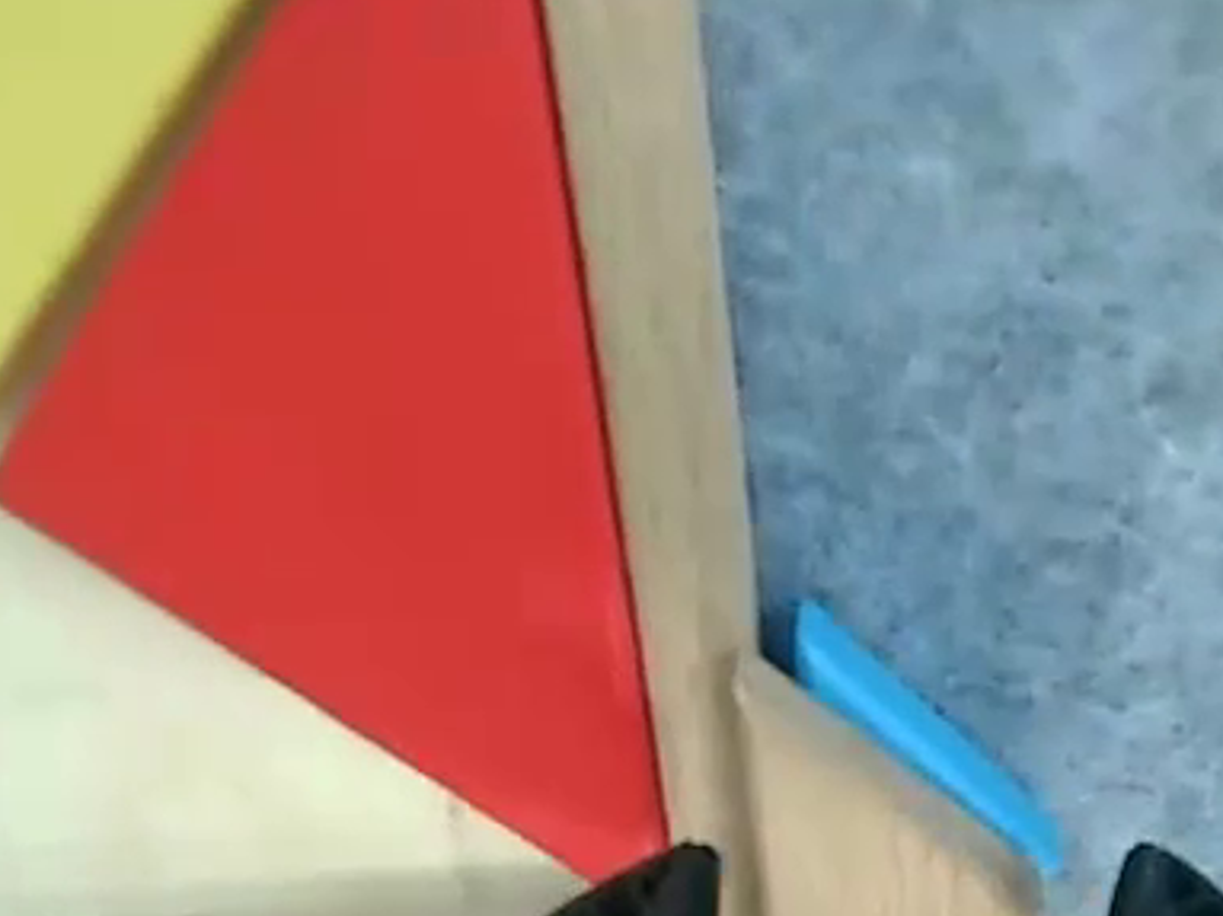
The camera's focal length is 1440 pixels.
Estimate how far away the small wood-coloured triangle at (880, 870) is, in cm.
12.9
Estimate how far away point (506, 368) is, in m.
0.109
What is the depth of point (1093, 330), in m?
0.116
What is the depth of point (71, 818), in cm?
13.8
